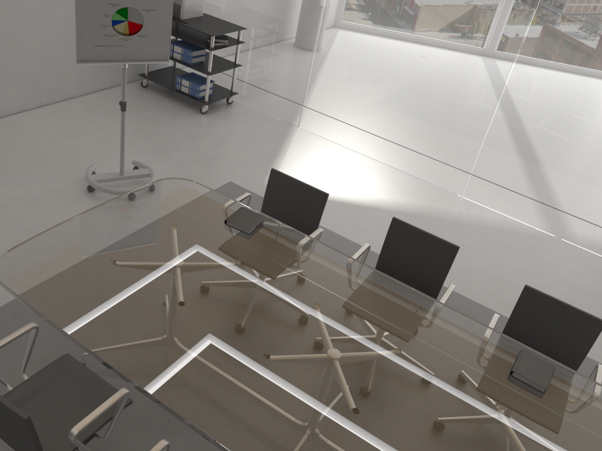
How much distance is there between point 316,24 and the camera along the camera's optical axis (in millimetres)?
5685

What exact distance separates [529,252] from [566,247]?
0.45 meters

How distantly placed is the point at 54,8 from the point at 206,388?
4.38m

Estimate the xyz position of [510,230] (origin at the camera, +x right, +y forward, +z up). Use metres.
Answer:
(1.89, 5.24, -0.05)

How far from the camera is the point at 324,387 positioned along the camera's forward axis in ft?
7.75

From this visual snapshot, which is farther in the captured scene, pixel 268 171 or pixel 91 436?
pixel 268 171

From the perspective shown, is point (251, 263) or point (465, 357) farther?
point (251, 263)

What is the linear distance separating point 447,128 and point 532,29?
1104 millimetres

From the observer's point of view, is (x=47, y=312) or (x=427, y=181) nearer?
(x=47, y=312)

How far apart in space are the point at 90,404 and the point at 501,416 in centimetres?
171

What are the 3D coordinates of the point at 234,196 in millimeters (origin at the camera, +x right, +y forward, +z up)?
(-561, 4840, 247)

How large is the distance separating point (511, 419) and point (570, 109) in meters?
3.27

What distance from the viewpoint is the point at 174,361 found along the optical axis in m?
2.32

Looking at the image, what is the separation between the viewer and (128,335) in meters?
2.39

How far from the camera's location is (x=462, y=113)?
5.29 meters

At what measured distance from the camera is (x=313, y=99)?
19.8 feet

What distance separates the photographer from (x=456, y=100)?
5276 millimetres

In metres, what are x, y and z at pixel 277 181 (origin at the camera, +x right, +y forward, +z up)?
(-0.15, 3.67, 0.28)

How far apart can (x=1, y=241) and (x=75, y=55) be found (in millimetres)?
2562

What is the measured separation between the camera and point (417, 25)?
5.19 metres

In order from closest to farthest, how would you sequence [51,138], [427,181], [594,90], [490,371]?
[490,371]
[594,90]
[51,138]
[427,181]

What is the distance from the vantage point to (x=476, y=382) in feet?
8.38

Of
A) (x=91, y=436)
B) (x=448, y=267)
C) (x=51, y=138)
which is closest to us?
(x=91, y=436)
